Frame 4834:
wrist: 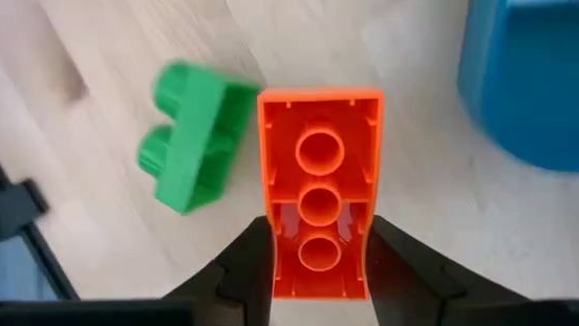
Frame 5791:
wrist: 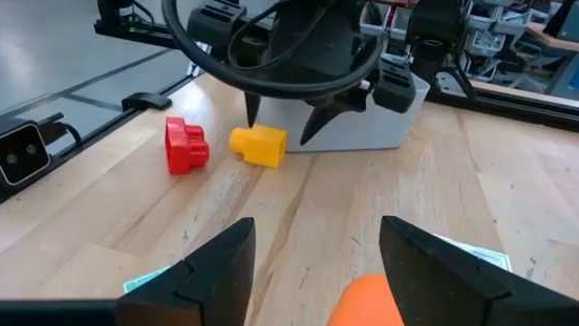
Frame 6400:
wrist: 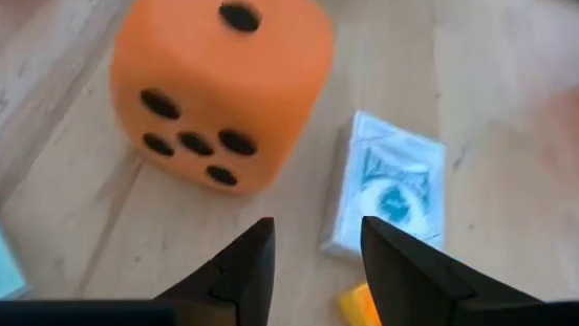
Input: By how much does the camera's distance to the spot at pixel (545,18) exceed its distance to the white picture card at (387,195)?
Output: 22.5cm
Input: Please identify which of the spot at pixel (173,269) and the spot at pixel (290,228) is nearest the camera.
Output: the spot at pixel (173,269)
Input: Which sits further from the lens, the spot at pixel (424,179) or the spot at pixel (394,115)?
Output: the spot at pixel (394,115)
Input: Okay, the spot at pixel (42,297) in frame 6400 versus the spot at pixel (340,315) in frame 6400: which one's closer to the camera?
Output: the spot at pixel (42,297) in frame 6400
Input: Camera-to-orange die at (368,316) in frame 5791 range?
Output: 14.1cm
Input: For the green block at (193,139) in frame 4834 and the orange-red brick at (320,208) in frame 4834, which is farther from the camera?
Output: the green block
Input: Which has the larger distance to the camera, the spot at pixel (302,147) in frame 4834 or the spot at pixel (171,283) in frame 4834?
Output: the spot at pixel (171,283) in frame 4834
